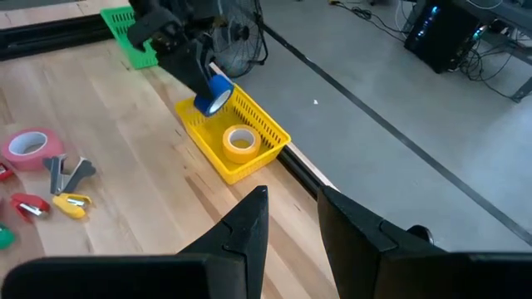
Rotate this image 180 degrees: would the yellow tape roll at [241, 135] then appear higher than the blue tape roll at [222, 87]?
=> Yes
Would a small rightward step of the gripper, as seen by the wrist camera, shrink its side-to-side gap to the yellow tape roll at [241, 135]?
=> No
